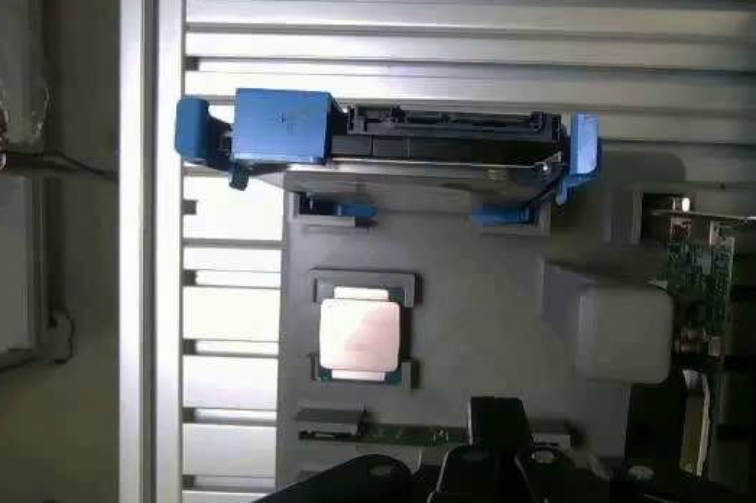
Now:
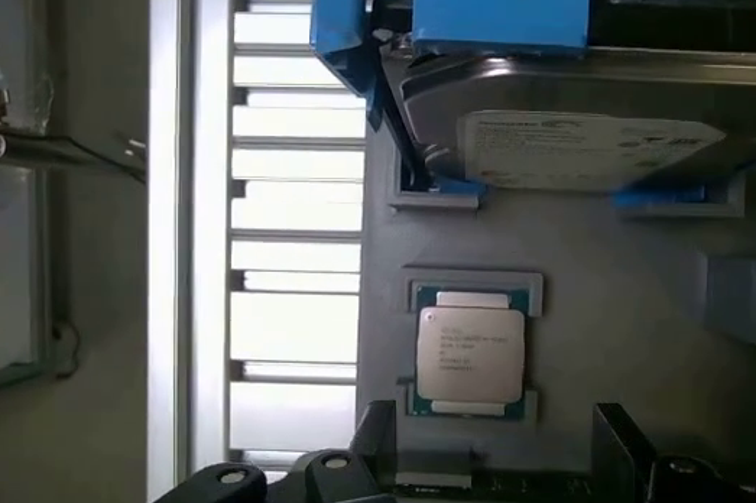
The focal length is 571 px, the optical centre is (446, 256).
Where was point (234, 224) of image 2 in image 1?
[186, 235]
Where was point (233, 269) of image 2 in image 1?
[185, 269]
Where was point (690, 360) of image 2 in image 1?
[531, 341]
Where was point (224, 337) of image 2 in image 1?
[178, 322]
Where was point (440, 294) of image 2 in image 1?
[337, 289]
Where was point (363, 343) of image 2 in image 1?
[282, 326]
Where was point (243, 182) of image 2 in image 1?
[194, 202]
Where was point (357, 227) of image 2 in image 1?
[279, 238]
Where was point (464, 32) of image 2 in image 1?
[258, 154]
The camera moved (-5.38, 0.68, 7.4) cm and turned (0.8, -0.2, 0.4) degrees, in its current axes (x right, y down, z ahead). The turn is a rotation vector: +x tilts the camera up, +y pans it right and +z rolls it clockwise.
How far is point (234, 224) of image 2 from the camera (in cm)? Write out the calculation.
Same point in image 1: (186, 235)
Lens distortion: small
Without the rotation = (186, 235) rotated by (-0.8, 0.2, -0.4) degrees = (188, 245)
Shift in x = 188 - 234 = -46 px
Pixels from centre = 188 - 446 = -258 px
Depth = (focal length * move right - pixels from centre * move ahead) / shift = (571 * (-5.38) - (-258) * 7.4) / (-46) = (-3071.98 - (-1909.2)) / (-46) = -1162.78 / (-46) = 25.3 cm
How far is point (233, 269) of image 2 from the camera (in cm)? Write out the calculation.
Same point in image 1: (185, 269)
Lens distortion: small
Without the rotation = (185, 269) rotated by (-0.8, 0.2, -0.4) degrees = (187, 279)
Shift in x = 187 - 233 = -46 px
Pixels from centre = 187 - 446 = -259 px
Depth = (focal length * move right - pixels from centre * move ahead) / shift = (571 * (-5.38) - (-259) * 7.4) / (-46) = (-3071.98 - (-1916.6)) / (-46) = -1155.38 / (-46) = 25.1 cm
